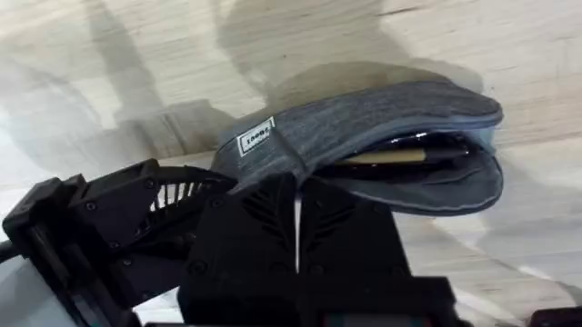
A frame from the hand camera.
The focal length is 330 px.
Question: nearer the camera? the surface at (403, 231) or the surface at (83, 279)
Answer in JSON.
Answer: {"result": "surface at (83, 279)"}

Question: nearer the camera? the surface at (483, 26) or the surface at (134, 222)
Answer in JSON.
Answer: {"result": "surface at (134, 222)"}

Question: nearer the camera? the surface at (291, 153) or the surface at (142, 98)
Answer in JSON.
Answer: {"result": "surface at (291, 153)"}

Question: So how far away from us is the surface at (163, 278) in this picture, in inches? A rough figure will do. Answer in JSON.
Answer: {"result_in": 9}

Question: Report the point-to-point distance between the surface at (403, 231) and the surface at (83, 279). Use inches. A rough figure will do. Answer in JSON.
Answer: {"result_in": 12}

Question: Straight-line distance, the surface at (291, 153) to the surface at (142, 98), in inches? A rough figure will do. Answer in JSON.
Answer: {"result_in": 6}

